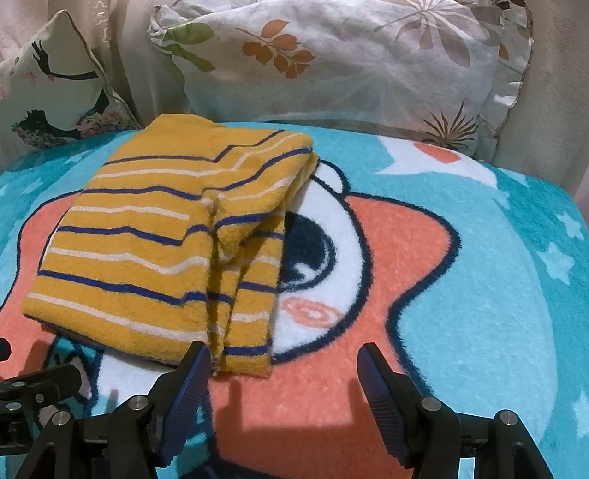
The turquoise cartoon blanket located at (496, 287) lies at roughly 0.190m from the camera.
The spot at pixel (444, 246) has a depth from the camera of 0.219m.
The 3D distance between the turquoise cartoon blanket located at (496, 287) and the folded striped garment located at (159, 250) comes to 0.259m.
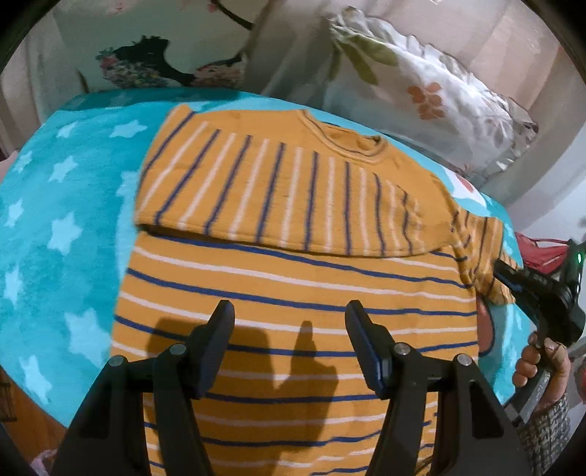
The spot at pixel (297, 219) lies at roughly 0.198m from the camera.
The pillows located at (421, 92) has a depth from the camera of 0.248m.
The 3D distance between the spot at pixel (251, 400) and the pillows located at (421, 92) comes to 0.440m.
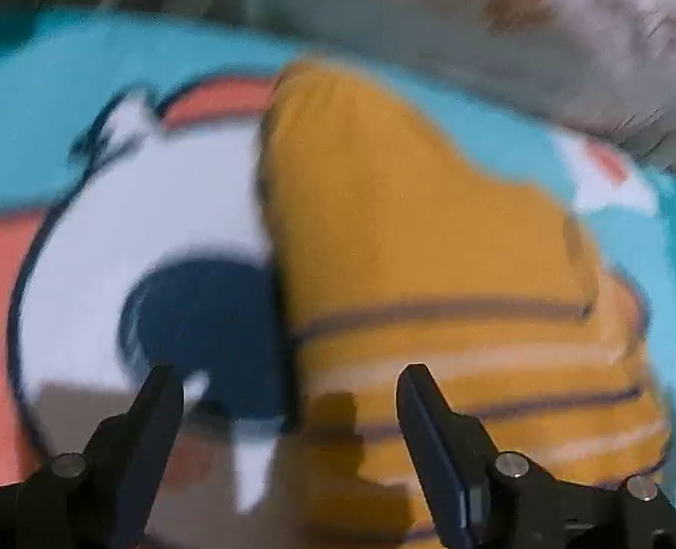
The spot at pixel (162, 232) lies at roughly 0.210m from the camera.
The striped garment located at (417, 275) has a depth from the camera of 0.192m.
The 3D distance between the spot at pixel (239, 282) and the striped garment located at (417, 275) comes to 0.084m.
